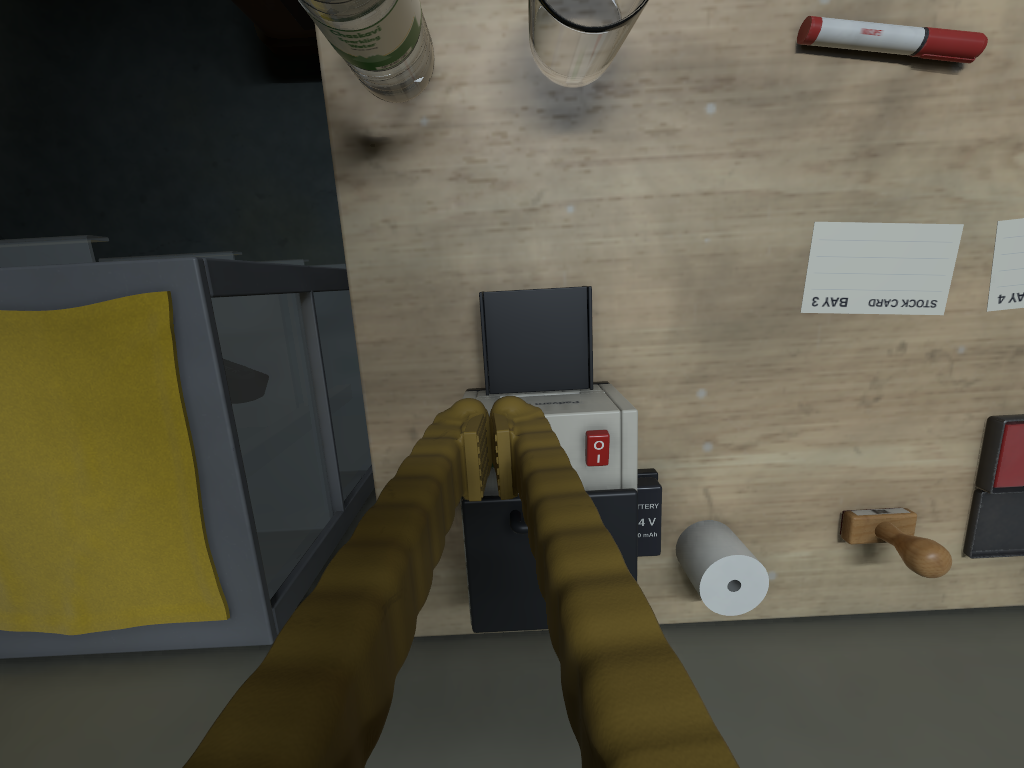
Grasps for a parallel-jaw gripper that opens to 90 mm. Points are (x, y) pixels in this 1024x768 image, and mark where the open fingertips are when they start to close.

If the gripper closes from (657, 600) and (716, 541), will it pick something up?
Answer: No

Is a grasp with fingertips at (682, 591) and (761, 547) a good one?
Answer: Yes

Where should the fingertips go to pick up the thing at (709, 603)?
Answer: [[681, 588], [755, 539]]

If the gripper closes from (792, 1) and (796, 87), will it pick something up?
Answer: No

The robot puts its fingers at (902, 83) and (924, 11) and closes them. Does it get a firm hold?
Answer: Yes

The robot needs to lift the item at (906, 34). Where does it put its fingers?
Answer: [[877, 71], [890, 15]]

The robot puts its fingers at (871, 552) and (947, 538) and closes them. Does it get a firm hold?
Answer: Yes

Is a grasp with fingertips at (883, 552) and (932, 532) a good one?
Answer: Yes

